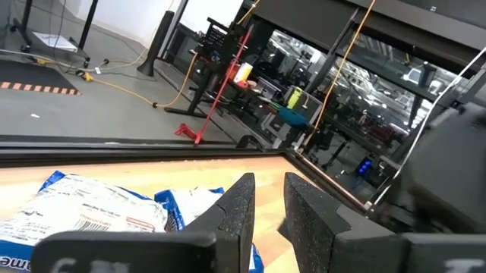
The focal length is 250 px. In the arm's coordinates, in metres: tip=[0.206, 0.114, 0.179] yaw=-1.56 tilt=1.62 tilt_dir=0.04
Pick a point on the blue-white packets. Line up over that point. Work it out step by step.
Blue-white packets: pixel (84, 208)
Spot straight below the gripper: below the image
Error right in the image ≈ -0.093 m
Error up in the image ≈ 0.095 m
Image right, in the arm's axes = (cos(yaw), sin(yaw)) = (cos(-1.56), sin(-1.56)) = (0.011, -1.000)
Image up, in the arm's axes = (-sin(yaw), cos(yaw)) = (1.000, 0.011)
Move = error right · image right + error up · image up = -0.093 · (0.011, -1.000) + 0.095 · (1.000, 0.011) = (0.094, 0.094) m
New position = tip + move = (0.206, 0.114) + (0.094, 0.094) = (0.300, 0.208) m
Length of the move = √(0.094² + 0.094²) = 0.133 m
Lined up to begin with (within 0.02 m)? 0.133 ≥ 0.02, so no
